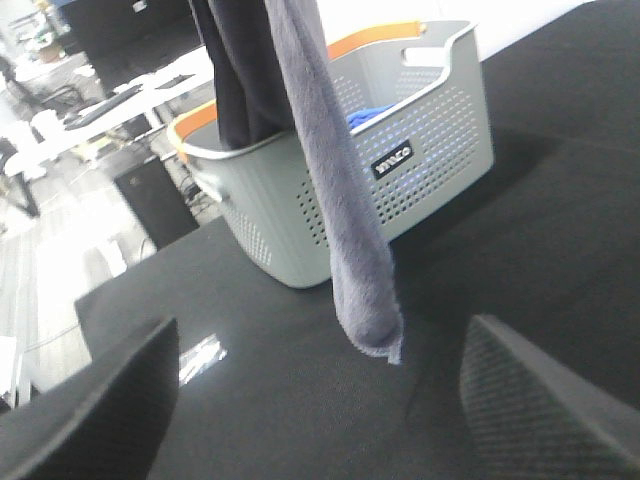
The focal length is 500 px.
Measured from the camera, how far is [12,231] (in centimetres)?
265.7

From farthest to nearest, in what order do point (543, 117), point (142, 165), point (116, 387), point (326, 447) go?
1. point (142, 165)
2. point (543, 117)
3. point (326, 447)
4. point (116, 387)

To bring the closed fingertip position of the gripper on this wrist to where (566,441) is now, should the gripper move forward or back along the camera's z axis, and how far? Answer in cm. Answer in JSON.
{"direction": "back", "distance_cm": 4.3}

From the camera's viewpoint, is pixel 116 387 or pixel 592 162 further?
pixel 592 162

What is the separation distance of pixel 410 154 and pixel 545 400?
36.9cm

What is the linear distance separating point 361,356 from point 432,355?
5.4 centimetres

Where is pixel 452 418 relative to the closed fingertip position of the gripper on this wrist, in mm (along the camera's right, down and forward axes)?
(85, 95, 205)

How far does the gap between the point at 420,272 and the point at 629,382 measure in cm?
16.9

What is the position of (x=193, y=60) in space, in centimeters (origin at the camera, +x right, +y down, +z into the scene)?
(-32.3, -41.4, 128.4)

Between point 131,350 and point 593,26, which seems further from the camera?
point 593,26

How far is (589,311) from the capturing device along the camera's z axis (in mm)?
352

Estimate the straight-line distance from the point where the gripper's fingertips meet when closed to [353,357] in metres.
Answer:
0.279

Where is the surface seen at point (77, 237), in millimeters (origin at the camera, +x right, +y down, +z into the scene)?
(-1129, 69, 2345)

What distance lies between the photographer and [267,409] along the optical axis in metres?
0.379

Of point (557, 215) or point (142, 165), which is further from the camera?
point (142, 165)

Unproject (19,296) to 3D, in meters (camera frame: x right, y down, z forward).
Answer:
(-1.252, 0.307, 2.105)

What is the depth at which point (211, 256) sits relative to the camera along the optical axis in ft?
1.819

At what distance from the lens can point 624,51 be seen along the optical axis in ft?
1.920

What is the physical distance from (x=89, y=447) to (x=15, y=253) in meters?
2.771

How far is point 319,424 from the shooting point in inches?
13.97

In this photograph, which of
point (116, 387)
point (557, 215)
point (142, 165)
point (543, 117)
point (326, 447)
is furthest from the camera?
point (142, 165)

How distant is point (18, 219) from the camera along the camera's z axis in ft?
9.008

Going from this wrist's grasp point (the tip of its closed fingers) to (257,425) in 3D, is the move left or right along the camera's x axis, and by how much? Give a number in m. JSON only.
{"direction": "left", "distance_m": 0.046}

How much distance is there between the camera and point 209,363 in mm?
434

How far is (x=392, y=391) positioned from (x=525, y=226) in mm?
186

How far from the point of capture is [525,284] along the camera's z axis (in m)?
0.385

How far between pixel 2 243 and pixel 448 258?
2.758 metres
